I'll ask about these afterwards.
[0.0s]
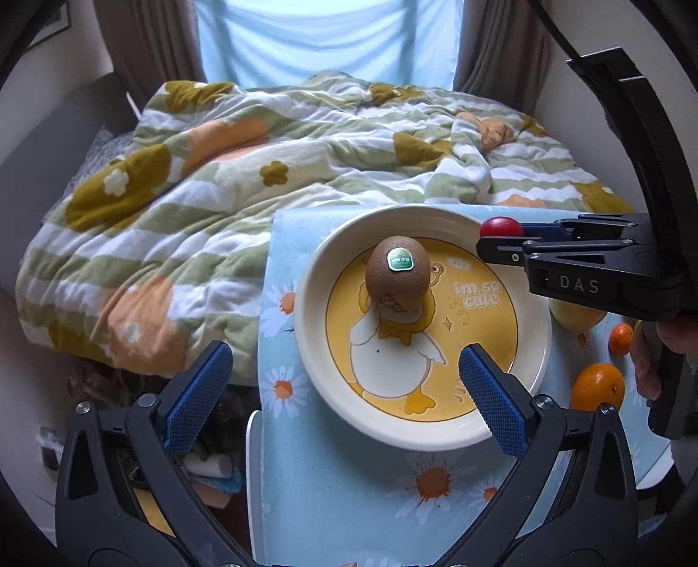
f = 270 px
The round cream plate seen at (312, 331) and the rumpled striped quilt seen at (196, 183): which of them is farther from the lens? rumpled striped quilt
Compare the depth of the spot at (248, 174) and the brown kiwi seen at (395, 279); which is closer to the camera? brown kiwi seen at (395, 279)
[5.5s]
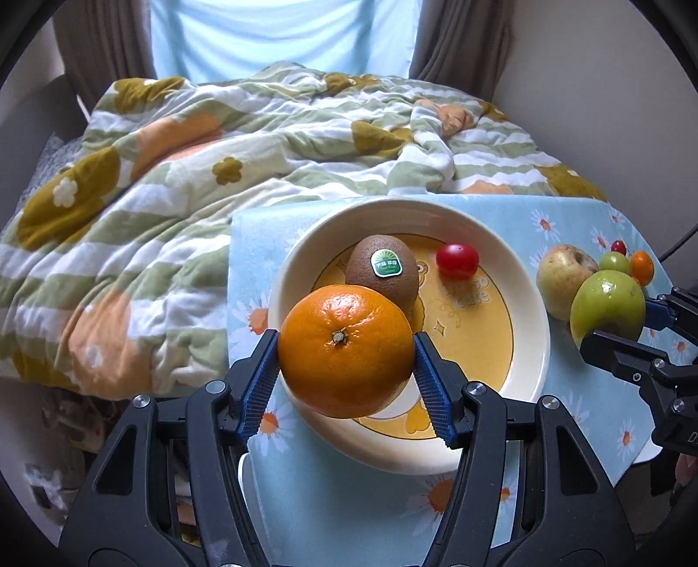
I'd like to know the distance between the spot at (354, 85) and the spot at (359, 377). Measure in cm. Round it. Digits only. 105
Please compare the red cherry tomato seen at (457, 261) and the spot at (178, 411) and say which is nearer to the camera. spot at (178, 411)
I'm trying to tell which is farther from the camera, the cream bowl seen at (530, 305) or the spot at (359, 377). cream bowl seen at (530, 305)
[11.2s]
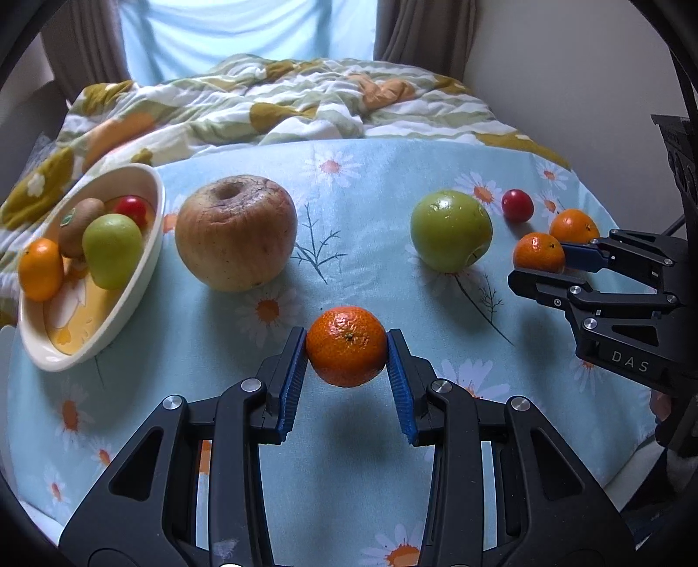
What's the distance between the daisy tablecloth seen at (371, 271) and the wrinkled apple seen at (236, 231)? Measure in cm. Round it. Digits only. 9
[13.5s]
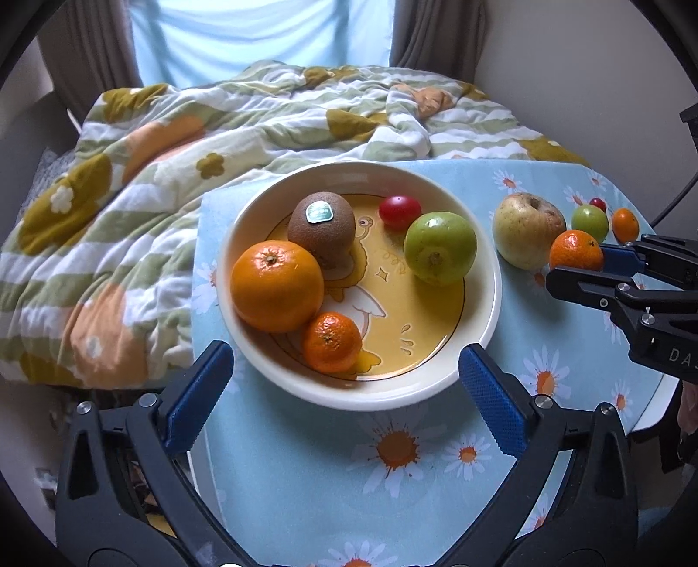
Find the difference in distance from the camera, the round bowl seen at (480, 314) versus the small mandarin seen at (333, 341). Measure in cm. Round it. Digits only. 2
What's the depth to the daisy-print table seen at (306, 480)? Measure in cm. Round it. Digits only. 13
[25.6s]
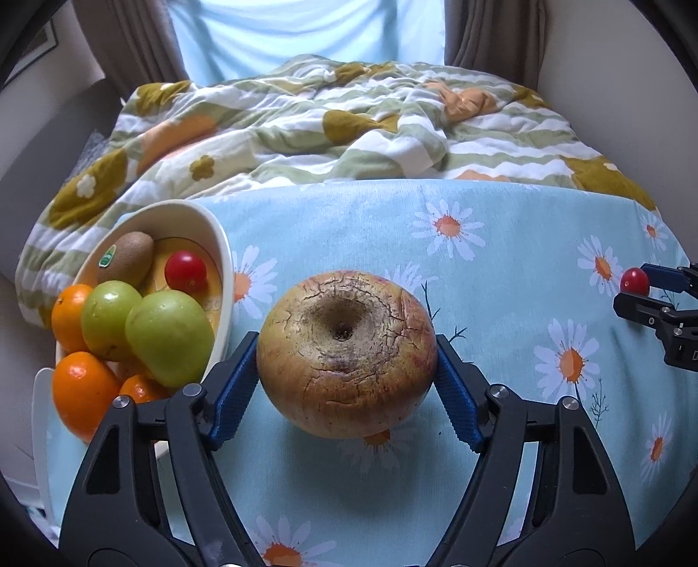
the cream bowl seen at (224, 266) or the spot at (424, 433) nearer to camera spot at (424, 433)
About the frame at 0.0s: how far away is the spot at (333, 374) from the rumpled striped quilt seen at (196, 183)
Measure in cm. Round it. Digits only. 56
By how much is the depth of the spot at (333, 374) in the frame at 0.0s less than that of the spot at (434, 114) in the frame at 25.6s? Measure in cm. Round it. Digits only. 36
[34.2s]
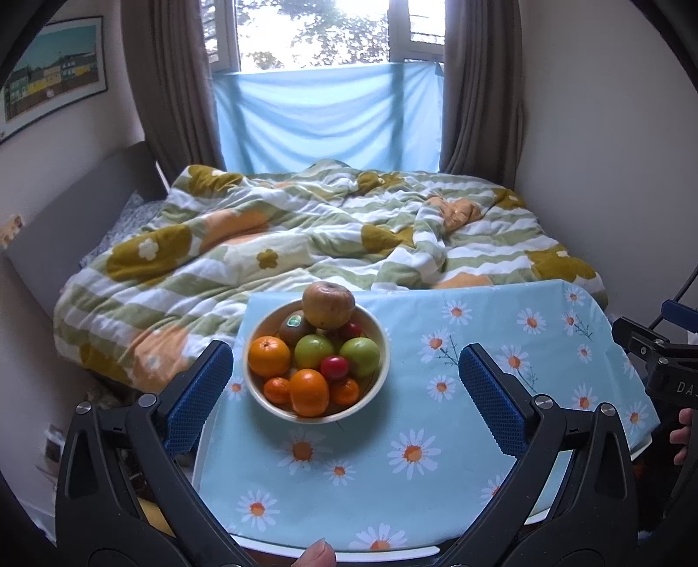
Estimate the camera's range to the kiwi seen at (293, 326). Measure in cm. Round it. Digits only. 36
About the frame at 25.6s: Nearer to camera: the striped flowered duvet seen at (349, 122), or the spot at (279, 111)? striped flowered duvet seen at (349, 122)
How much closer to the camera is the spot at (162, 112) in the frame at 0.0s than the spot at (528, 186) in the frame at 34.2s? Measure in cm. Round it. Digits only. 52
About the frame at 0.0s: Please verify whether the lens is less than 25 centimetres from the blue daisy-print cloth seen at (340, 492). yes
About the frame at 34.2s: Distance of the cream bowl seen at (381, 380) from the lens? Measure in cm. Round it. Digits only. 31
